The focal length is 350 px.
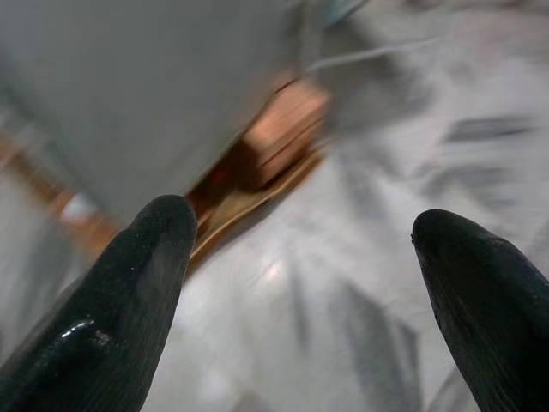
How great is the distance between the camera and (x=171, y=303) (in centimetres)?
8.4

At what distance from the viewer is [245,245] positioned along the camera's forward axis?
0.809 metres

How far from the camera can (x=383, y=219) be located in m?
0.875

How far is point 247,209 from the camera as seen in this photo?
0.805 meters

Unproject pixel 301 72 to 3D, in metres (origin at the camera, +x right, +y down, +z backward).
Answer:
(0.065, -0.305, -0.823)

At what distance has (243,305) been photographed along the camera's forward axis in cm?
74.9

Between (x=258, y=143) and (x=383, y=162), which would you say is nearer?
(x=258, y=143)

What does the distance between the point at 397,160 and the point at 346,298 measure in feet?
1.350

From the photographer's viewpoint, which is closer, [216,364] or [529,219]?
[216,364]

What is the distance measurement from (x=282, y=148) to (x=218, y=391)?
508 millimetres

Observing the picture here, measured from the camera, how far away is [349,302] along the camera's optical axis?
0.781 meters

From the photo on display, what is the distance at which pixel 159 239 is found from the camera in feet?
0.243

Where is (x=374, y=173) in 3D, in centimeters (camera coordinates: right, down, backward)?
(26.8, -7.4, -92.8)

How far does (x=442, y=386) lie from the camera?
72.7 centimetres

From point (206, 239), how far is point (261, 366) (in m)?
0.283

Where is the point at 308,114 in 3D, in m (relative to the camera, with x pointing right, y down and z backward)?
(0.075, -0.190, -0.763)

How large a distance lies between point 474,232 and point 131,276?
0.074 meters

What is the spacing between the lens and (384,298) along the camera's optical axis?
0.795 meters

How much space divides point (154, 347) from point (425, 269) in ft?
0.232

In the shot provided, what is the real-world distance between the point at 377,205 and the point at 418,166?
183mm
